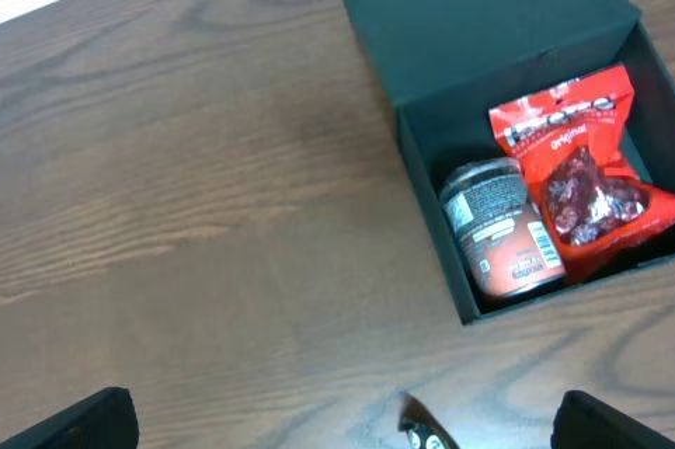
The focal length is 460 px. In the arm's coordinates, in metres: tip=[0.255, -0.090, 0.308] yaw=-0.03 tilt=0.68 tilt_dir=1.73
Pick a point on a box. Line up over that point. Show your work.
Box: pixel (463, 54)
Spot straight below the gripper: (392, 366)
Offset right in the image ≈ 0.063 m
Offset up in the image ≈ 0.253 m
Image right, in the arm's axes = (cos(yaw), sin(yaw)) = (cos(-0.03), sin(-0.03)) = (1.000, -0.030)
Image up, in the arm's axes = (-sin(yaw), cos(yaw)) = (0.030, 1.000)
Move = offset right × image right + offset up × image up = 0.063 × (1.000, -0.030) + 0.253 × (0.030, 1.000) = (0.071, 0.251) m
Goal = tip + move = (0.255, -0.090) + (0.071, 0.251) = (0.326, 0.161) m
Length of the move = √(0.071² + 0.251²) = 0.261 m
Lined up before the move (within 0.02 m)? 0.261 ≥ 0.02, so no
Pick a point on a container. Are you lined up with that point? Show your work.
Container: pixel (497, 225)
Spot straight below the gripper: (392, 366)
Offset right in the image ≈ 0.082 m
Offset up in the image ≈ 0.108 m
Image right, in the arm's axes = (cos(yaw), sin(yaw)) = (cos(-0.03), sin(-0.03)) = (1.000, -0.030)
Image up, in the arm's axes = (-sin(yaw), cos(yaw)) = (0.030, 1.000)
Move = offset right × image right + offset up × image up = 0.082 × (1.000, -0.030) + 0.108 × (0.030, 1.000) = (0.085, 0.106) m
Goal = tip + move = (0.255, -0.090) + (0.085, 0.106) = (0.340, 0.016) m
Length of the move = √(0.085² + 0.106²) = 0.136 m
Lined up (within 0.02 m)? 0.136 ≥ 0.02, so no
